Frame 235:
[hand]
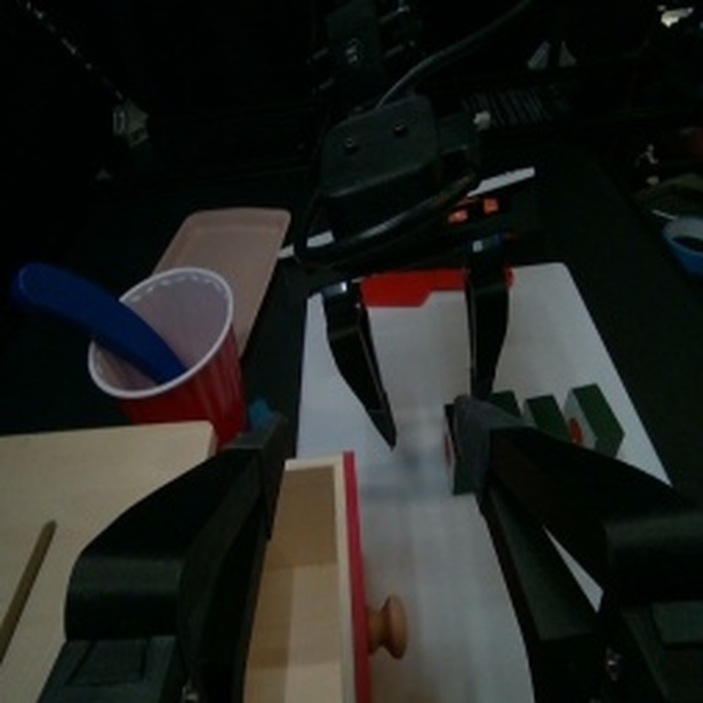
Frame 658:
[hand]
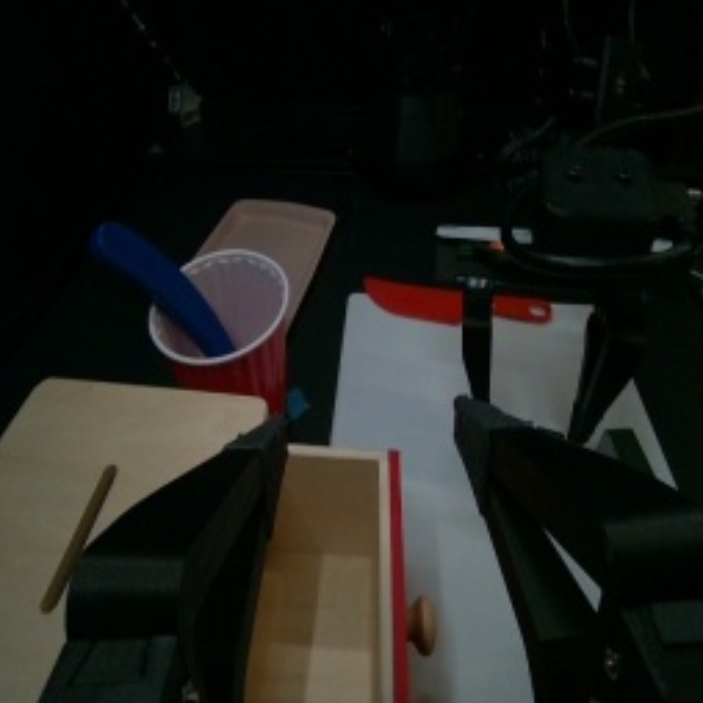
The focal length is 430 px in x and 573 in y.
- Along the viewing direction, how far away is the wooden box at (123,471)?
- 21.1 cm
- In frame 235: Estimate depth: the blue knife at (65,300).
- 24.9 cm
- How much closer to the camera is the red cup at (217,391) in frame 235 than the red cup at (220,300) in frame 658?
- 5.8 cm
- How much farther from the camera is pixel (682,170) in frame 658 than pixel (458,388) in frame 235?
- 22.9 cm
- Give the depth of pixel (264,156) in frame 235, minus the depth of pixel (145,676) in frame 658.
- 54.4 cm
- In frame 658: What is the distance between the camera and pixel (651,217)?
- 20.2 cm
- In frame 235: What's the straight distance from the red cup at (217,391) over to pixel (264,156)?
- 41.1 cm
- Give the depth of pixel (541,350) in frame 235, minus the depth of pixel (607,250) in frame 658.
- 14.7 cm
